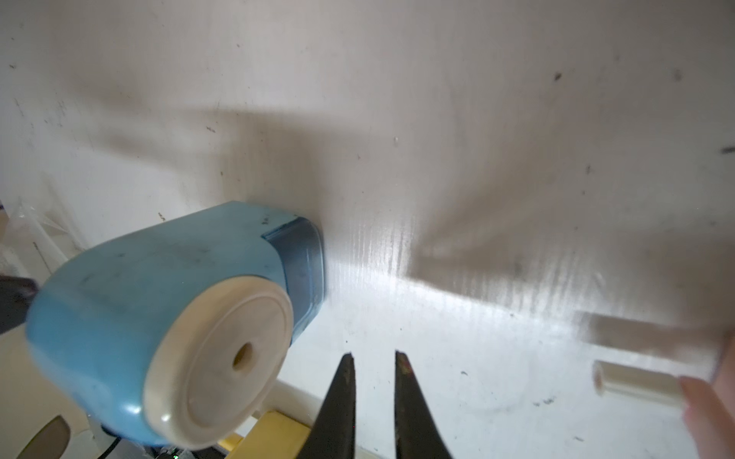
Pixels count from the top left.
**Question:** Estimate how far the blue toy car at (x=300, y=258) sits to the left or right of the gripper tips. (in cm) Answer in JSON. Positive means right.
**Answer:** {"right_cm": -3.1}

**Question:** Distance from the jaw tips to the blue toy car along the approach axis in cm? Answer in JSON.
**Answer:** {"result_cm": 3.3}

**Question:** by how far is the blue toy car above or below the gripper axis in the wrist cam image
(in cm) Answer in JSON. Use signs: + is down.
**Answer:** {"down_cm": -2.6}

